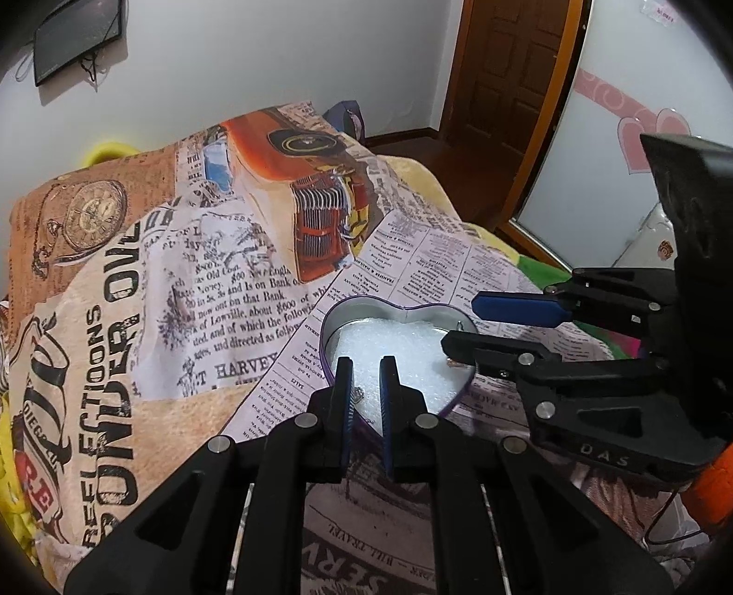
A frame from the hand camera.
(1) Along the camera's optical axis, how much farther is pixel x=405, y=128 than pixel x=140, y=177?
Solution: About 136.5 cm
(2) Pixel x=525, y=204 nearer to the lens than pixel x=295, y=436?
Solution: No
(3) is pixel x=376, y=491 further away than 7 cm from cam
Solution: Yes
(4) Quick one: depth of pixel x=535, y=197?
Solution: About 99.0 cm
